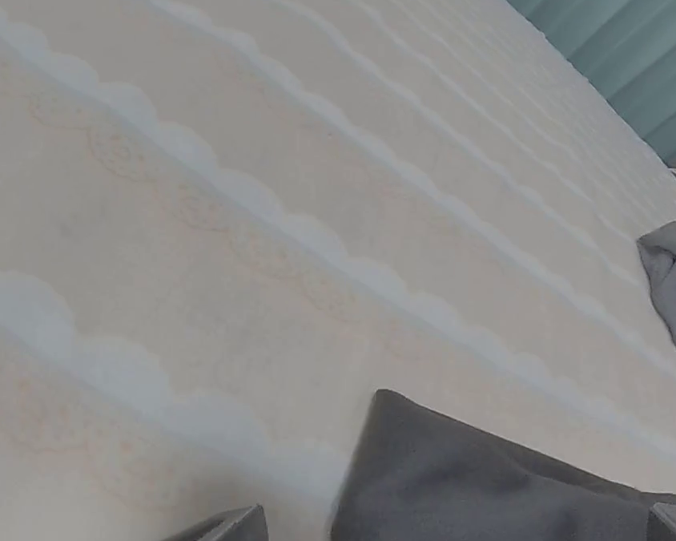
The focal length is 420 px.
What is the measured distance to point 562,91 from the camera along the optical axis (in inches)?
23.18

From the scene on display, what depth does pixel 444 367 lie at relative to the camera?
0.15 m

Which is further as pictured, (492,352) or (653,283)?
(653,283)

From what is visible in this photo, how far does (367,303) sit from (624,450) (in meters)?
0.16

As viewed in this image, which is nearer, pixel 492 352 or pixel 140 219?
pixel 140 219

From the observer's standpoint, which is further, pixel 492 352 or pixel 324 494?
pixel 492 352

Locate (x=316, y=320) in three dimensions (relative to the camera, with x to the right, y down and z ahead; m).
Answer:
(-0.007, 0.016, 0.136)

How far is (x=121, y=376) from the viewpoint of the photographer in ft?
0.33

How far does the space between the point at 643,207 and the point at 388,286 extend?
532 mm

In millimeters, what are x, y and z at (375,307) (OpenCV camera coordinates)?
(13, 13, 150)

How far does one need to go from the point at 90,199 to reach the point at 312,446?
0.318 feet

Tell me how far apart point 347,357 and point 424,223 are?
0.280 ft

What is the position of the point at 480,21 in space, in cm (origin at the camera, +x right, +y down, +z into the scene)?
(18.6, -36.8, 53.5)

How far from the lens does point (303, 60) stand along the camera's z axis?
8.58 inches

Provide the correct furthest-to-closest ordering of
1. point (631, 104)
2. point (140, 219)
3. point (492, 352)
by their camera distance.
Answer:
point (631, 104), point (492, 352), point (140, 219)

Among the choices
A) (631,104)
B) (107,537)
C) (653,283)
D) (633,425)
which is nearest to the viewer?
(107,537)

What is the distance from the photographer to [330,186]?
0.571 ft

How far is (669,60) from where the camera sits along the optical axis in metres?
1.02

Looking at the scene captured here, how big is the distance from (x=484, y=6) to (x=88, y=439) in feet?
2.66

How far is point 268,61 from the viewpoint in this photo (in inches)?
7.96

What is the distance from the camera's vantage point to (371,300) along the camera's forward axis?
0.15 metres

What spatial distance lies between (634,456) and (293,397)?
0.619 ft

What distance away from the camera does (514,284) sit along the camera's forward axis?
0.20 meters
